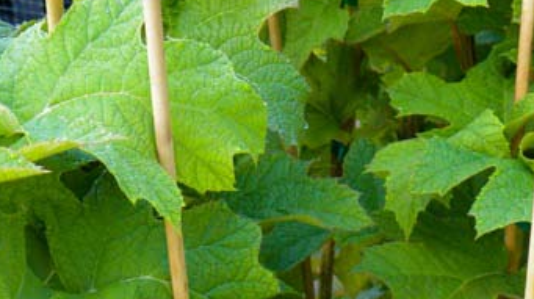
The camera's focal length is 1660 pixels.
> Any idea how far the bamboo stake @ column 166, row 152 is from the pale green leaf @ column 119, row 99?
A: 0.10 meters
B: 0.05 meters
C: 0.22 meters
B: 0.05 meters
> Any idea how far the point at column 237, row 285 is from the point at column 287, row 176?
A: 0.03 meters
B: 0.07 meters
C: 0.34 meters
D: 0.16 meters
D: 0.16 meters
> Any idea how far the point at column 367, row 19 is from the point at column 188, row 108?
A: 0.22 meters
B: 0.12 meters
C: 0.40 meters
C: 0.40 meters
> Determine whether the point at column 188, row 108 or the point at column 367, row 19 is closer to the camera.
A: the point at column 188, row 108
B: the point at column 367, row 19
A: the point at column 188, row 108
> For this image, determine the depth of the pale green leaf @ column 119, row 99.
A: 0.68 meters
B: 0.41 meters
C: 1.13 meters
C: 1.13 meters
> Give me the depth of the bamboo stake @ column 166, row 152.
A: 2.50 meters
B: 1.15 meters
C: 5.44 meters
D: 11.85 meters
B: 1.15 meters
